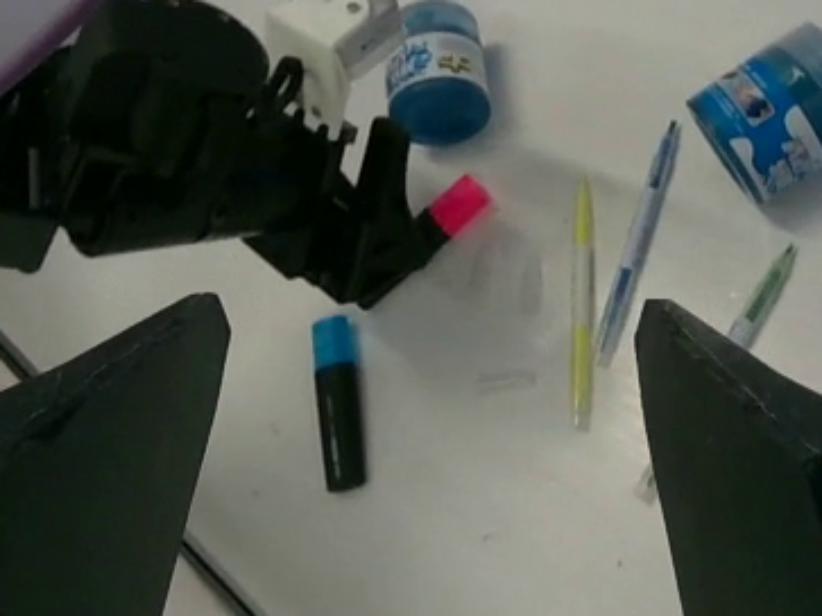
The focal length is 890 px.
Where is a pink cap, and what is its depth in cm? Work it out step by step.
Pixel: (465, 202)
Edge pixels: (439, 223), (482, 186)
Apparent size = √((482 - 439)² + (223 - 186)²) = 57 px
True size ≈ 3.4 cm
Distance = focal length · true size / apparent size = 890 · 3.4 / 57 = 53.1 cm
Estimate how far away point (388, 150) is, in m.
0.458
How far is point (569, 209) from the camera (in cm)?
51.6
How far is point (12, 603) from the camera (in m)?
0.082
